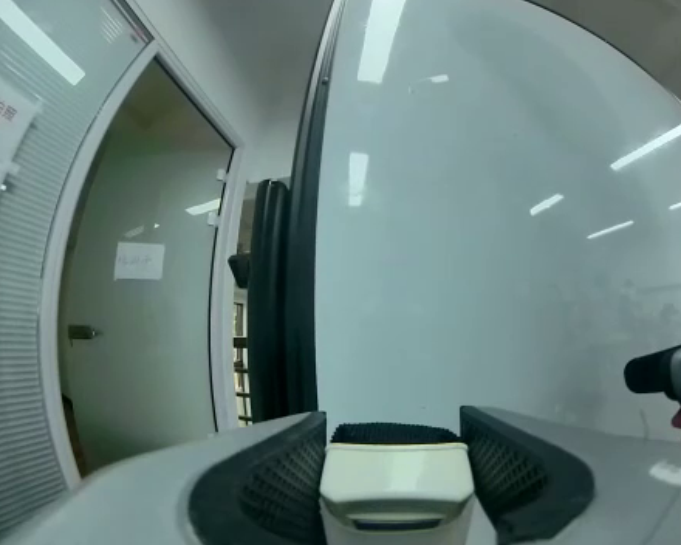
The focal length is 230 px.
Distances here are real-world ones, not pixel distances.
Q1. How far off is the spot at (395, 222) from the spot at (492, 183)? Reply in plain English.
A1. Close to 8.6 cm.

Q2. Distance of the spot at (208, 287) from the lens? Reply in plain English.
A2. It's about 141.8 cm away.

Q3. I need the actual distance from the spot at (208, 287) to the spot at (522, 339), not the on-screen one. Reply in plain English.
A3. I get 160.9 cm.

Q4. I want to know how far the spot at (486, 186) is from the camera. Reply in plain English.
A4. The spot at (486, 186) sits about 15.1 cm away.

Q5. What is the Euclidean distance between the spot at (285, 158) and the spot at (509, 364)? Reply in plain English.
A5. 187.1 cm or so.

Q6. What's the depth to the spot at (522, 339)? Reply in plain English.
A6. The camera is 12.5 cm from the spot at (522, 339).

Q7. What depth would a depth sensor at the camera report for the spot at (509, 364)? Reply in plain English.
A7. I'd estimate 12.2 cm.

